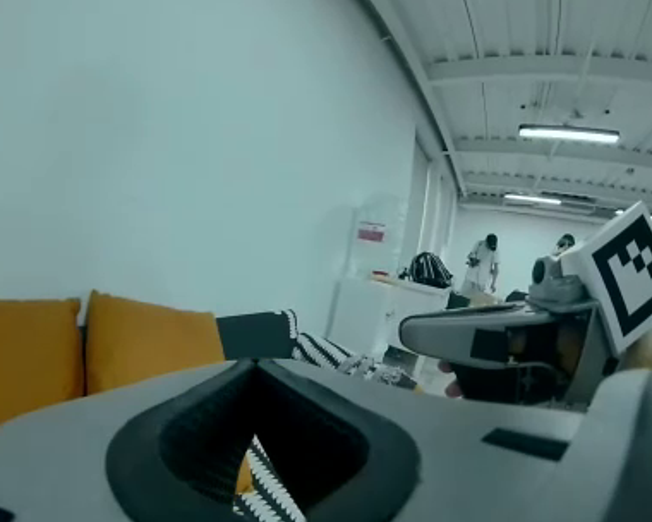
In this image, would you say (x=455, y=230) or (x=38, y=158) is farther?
(x=455, y=230)

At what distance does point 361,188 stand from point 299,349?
1.115 meters

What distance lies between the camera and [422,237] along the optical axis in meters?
4.182

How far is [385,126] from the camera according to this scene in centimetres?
197.3

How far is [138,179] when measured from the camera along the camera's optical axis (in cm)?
58.0

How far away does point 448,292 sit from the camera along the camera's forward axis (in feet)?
8.337

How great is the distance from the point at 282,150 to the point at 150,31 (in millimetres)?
687

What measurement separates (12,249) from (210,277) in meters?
0.623

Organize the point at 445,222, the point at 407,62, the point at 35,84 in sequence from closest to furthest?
the point at 35,84 < the point at 407,62 < the point at 445,222

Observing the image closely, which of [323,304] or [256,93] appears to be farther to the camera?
[323,304]

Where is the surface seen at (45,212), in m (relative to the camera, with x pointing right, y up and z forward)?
(-0.664, 0.102, 0.386)

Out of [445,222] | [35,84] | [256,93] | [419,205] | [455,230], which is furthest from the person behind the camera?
[455,230]

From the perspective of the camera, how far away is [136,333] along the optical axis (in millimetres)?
523

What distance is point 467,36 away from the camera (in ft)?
5.874

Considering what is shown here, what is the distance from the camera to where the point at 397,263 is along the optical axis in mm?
1626

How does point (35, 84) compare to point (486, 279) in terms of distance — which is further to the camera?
point (486, 279)

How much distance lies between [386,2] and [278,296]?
2.102m

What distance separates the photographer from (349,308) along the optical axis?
1587 mm

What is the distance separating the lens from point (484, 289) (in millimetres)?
4267

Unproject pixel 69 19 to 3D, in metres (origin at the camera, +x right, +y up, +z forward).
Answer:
(-0.616, 0.626, 0.279)

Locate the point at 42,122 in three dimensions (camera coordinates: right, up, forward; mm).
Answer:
(-654, 322, 323)

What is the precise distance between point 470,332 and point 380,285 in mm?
1372

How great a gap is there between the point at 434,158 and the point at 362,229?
3.289m
